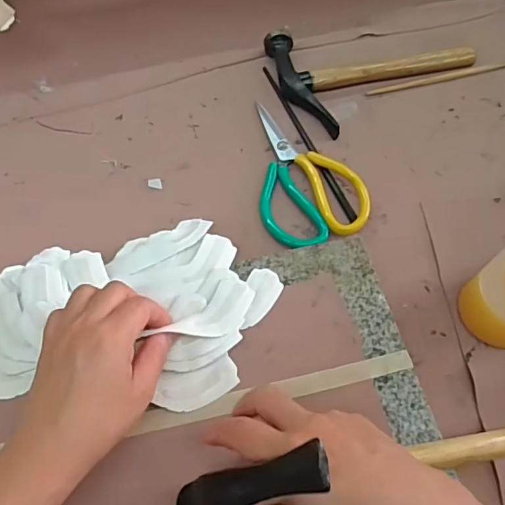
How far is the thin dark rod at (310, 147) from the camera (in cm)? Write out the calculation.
Opposite edges: (263, 66), (354, 221)
Real size ≈ 19.2 cm
Size in the image = √((354 − 263)² + (221 − 66)²) = 180 px
Focal length ≈ 490 px
Distance = focal length × real size ÷ size in the image = 490 × 19.2 ÷ 180 = 52.3 cm
